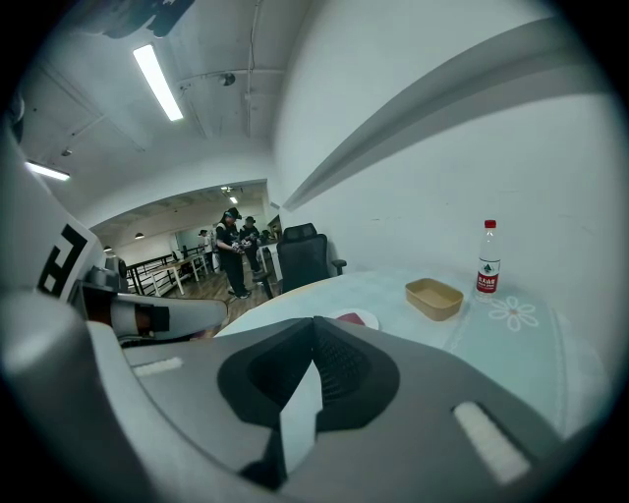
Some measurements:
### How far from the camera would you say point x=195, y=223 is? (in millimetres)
4411 millimetres

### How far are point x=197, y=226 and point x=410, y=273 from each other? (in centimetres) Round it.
611 centimetres

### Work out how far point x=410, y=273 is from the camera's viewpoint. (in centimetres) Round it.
59 centimetres

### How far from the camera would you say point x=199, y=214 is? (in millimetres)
4451 millimetres

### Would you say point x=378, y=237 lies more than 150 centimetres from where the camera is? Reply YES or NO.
NO

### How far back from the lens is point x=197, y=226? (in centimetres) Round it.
445 centimetres

